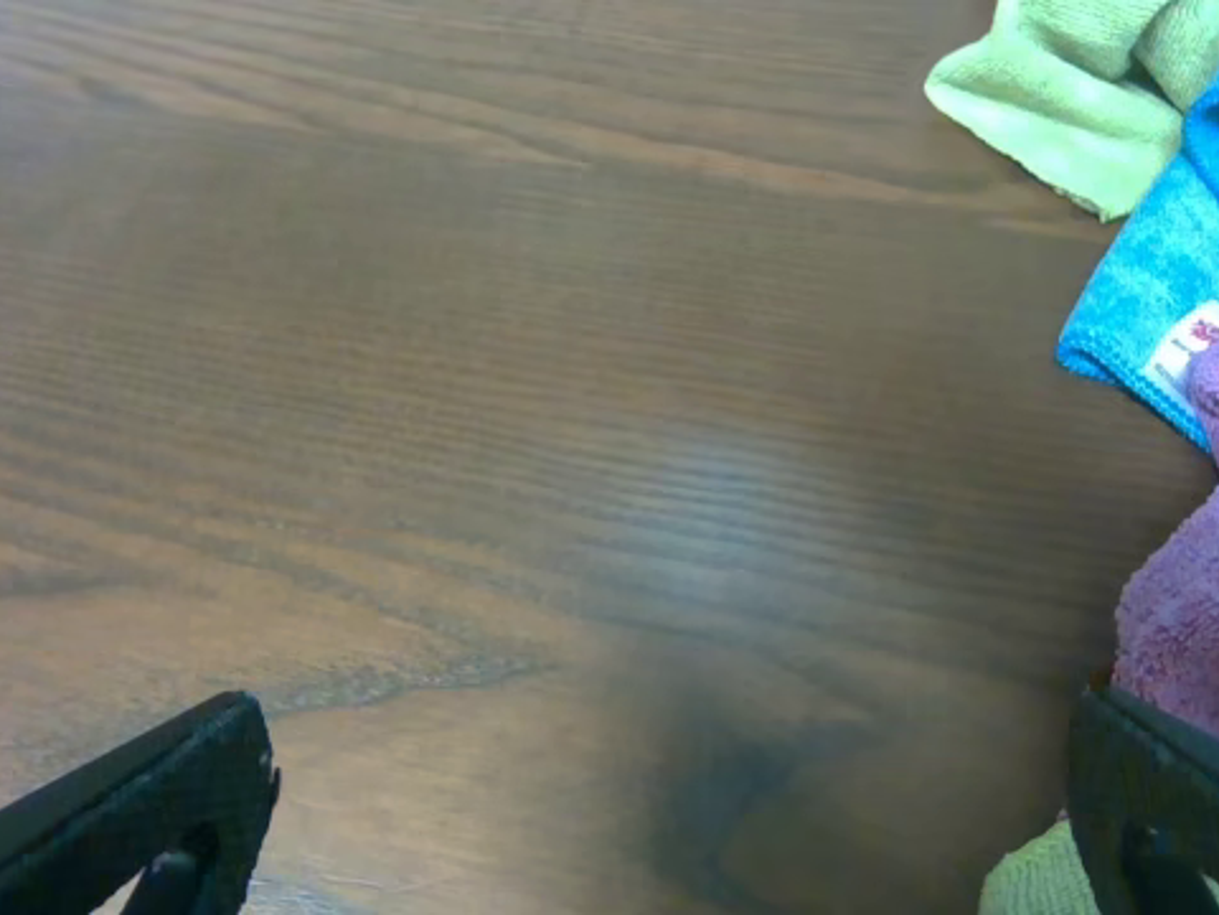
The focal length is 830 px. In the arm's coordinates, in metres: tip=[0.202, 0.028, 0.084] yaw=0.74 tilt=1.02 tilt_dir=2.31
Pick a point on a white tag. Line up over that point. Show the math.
White tag: at (1212, 321)
Going straight down, the gripper lands at: (651, 874)
Gap right in the image ≈ 0.166 m
Gap up in the image ≈ 0.148 m
Image right, in the arm's axes = (cos(yaw), sin(yaw)) = (cos(0.74), sin(0.74)) = (0.738, 0.674)
Image up, in the arm's axes = (-sin(yaw), cos(yaw)) = (-0.674, 0.738)
Move = gap right * image right + gap up * image up = 0.166 * (0.738, 0.674) + 0.148 * (-0.674, 0.738) = (0.023, 0.221) m
Goal = tip + move = (0.202, 0.028) + (0.023, 0.221) = (0.225, 0.249) m
Length of the move = sqrt(0.023^2 + 0.221^2) = 0.222 m
Already lined up (within 0.02 m)? 0.222 >= 0.02, so no
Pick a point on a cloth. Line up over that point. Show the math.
Cloth: at (1072, 87)
Going straight down, the gripper lands at: (651, 874)
Gap right in the image ≈ 0.149 m
Gap up in the image ≈ 0.252 m
Image right, in the arm's axes = (cos(yaw), sin(yaw)) = (cos(0.74), sin(0.74)) = (0.738, 0.674)
Image up, in the arm's axes = (-sin(yaw), cos(yaw)) = (-0.674, 0.738)
Move = gap right * image right + gap up * image up = 0.149 * (0.738, 0.674) + 0.252 * (-0.674, 0.738) = (-0.060, 0.286) m
Goal = tip + move = (0.202, 0.028) + (-0.060, 0.286) = (0.142, 0.314) m
Length of the move = sqrt((-0.060)^2 + 0.286^2) = 0.292 m
Already lined up (within 0.02 m)? 0.292 >= 0.02, so no
